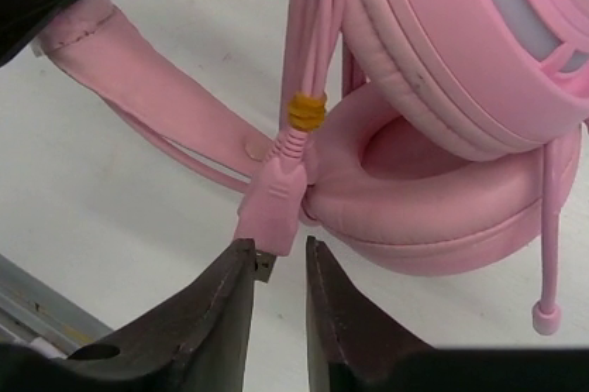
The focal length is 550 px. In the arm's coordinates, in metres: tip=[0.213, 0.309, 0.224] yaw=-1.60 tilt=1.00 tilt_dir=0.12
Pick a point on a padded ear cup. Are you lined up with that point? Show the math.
Padded ear cup: at (424, 212)
Spot straight below the gripper: (365, 250)
Error right in the image ≈ 0.038 m
Error up in the image ≈ 0.014 m
Image right, in the arm's axes = (cos(yaw), sin(yaw)) = (cos(-1.60), sin(-1.60)) = (-0.029, -1.000)
Image up, in the arm's axes = (-sin(yaw), cos(yaw)) = (1.000, -0.029)
Move = error right × image right + error up × image up = 0.038 × (-0.029, -1.000) + 0.014 × (1.000, -0.029) = (0.013, -0.038) m
Goal = tip + move = (0.213, 0.309) + (0.013, -0.038) = (0.226, 0.271) m
Distance to move = √(0.013² + (-0.038)²) = 0.040 m
Lined up (within 0.02 m)? 0.040 ≥ 0.02, so no
